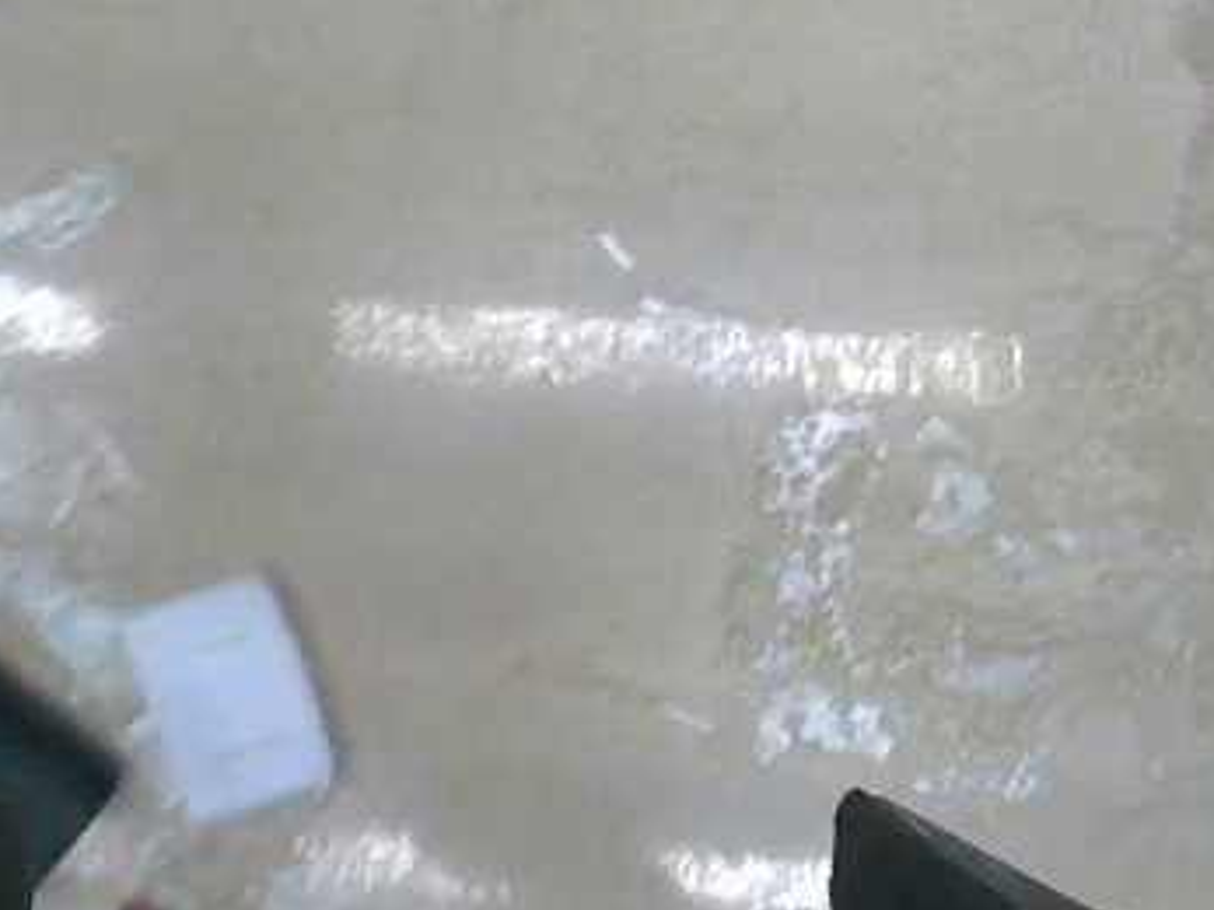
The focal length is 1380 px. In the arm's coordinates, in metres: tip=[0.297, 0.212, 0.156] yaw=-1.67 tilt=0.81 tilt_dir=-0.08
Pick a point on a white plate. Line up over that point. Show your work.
White plate: pixel (225, 698)
Spot straight below the gripper: (449, 696)
Error right in the picture ≈ -0.048 m
Error up in the picture ≈ 0.000 m
Picture right, in the arm's axes = (cos(yaw), sin(yaw)) = (cos(-1.67), sin(-1.67)) = (-0.099, -0.995)
Picture up, in the arm's axes = (-sin(yaw), cos(yaw)) = (0.995, -0.099)
Move = error right * picture right + error up * picture up = -0.048 * (-0.099, -0.995) + 0.000 * (0.995, -0.099) = (0.005, 0.048) m
Goal = tip + move = (0.297, 0.212) + (0.005, 0.048) = (0.302, 0.260) m
Length of the move = sqrt(0.005^2 + 0.048^2) = 0.048 m
Already lined up (within 0.02 m)? 0.048 >= 0.02, so no
